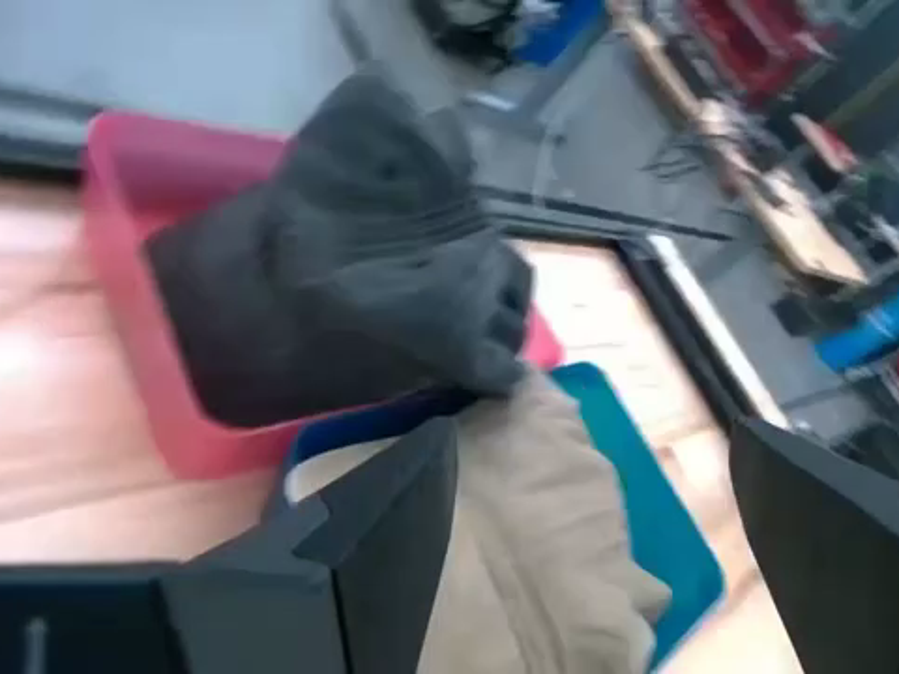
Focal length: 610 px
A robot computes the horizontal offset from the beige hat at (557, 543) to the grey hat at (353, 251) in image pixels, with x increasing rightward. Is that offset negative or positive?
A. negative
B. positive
A.

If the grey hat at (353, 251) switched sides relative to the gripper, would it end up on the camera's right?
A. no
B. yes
B.

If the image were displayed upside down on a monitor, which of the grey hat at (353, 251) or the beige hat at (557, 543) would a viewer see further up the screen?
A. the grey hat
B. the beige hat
B.

